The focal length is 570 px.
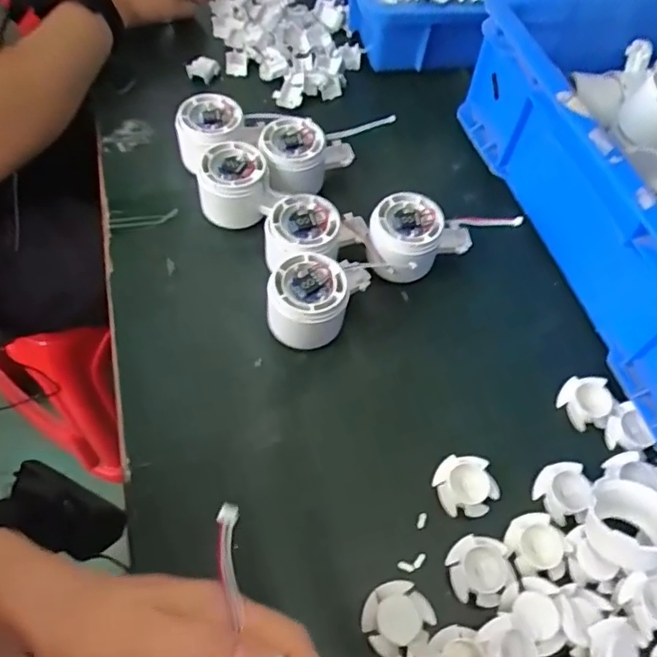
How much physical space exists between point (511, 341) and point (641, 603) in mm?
199

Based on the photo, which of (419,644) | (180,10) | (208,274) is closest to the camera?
(419,644)

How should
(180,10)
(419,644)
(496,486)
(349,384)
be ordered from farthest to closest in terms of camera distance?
(180,10)
(349,384)
(496,486)
(419,644)

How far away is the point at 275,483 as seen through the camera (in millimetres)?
398

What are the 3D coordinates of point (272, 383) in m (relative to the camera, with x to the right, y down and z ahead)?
(-0.041, 0.041, 0.419)

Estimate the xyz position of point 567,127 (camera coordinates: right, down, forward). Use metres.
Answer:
(0.180, -0.151, 0.427)

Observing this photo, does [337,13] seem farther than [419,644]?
Yes

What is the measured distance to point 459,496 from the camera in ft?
1.27

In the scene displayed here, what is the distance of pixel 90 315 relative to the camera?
2.136ft

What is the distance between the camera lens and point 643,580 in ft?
1.13

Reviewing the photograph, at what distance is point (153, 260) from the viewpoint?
1.549 feet

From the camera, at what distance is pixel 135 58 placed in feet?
1.93

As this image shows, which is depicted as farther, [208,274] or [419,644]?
[208,274]

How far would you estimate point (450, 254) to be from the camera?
477 millimetres

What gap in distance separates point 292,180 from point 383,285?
121mm

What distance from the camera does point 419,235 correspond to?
446mm

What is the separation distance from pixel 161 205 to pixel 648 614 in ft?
1.53

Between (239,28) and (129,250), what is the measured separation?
1.019ft

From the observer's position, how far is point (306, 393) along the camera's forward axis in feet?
1.38

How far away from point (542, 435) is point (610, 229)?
0.16 meters

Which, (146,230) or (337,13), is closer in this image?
(146,230)

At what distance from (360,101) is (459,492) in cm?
41.9

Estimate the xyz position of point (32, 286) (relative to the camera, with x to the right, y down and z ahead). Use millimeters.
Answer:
(-326, -47, 627)
